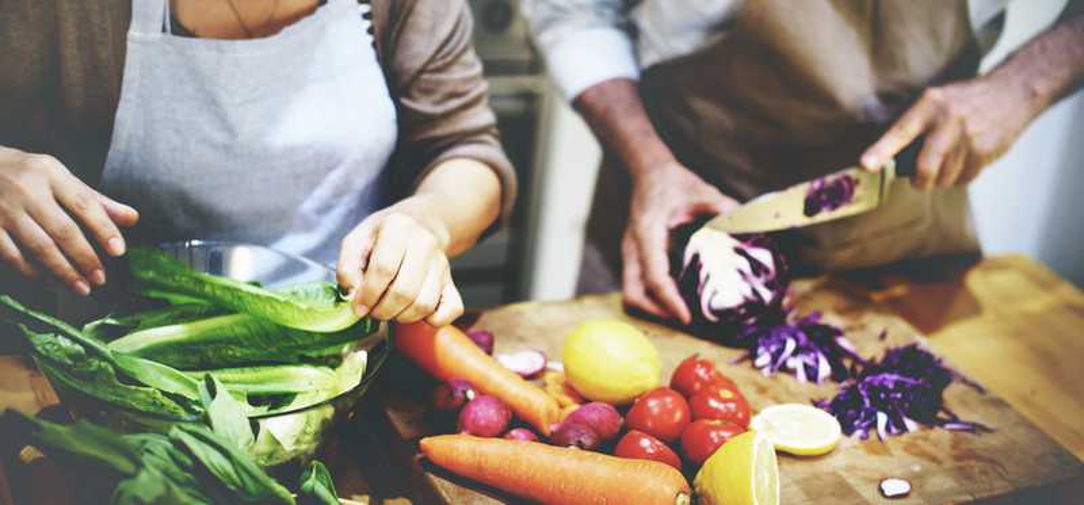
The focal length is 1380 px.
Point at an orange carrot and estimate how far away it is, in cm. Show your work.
Location: (476, 371)
Endpoints: (399, 326), (558, 419)
Size in pixels = sqrt((558 - 399)^2 + (419 - 326)^2) = 184 px
Actual size ≈ 14.7 cm
Distance from the camera = focal length * actual size / size in pixels = 1380 * 14.7 / 184 = 110.2 cm
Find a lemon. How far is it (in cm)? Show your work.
Location: (610, 362)
Endpoints: (564, 347), (659, 377)
Size in pixels = sqrt((659 - 564)^2 + (377 - 347)^2) = 100 px
Actual size ≈ 7.9 cm
Distance from the camera = focal length * actual size / size in pixels = 1380 * 7.9 / 100 = 109.0 cm
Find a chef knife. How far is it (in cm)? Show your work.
Location: (816, 213)
Endpoints: (705, 226), (913, 167)
Size in pixels = sqrt((913 - 705)^2 + (226 - 167)^2) = 216 px
Actual size ≈ 19.8 cm
Distance from the camera = focal length * actual size / size in pixels = 1380 * 19.8 / 216 = 126.5 cm
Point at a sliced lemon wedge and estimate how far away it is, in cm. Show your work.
Location: (798, 428)
Endpoints: (752, 419), (842, 436)
Size in pixels = sqrt((842 - 752)^2 + (436 - 419)^2) = 92 px
Actual size ≈ 7.2 cm
Distance from the camera = focal length * actual size / size in pixels = 1380 * 7.2 / 92 = 108.0 cm
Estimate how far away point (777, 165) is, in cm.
134.7
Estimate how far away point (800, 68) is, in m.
1.283
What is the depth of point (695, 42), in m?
1.332
